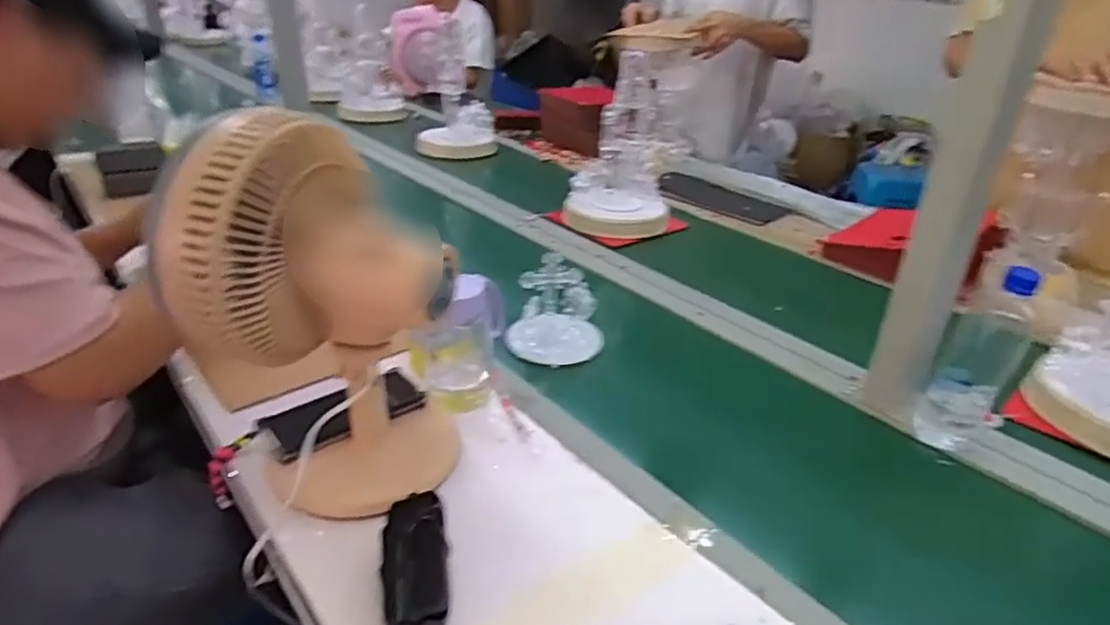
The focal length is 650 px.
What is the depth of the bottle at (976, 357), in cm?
70.5
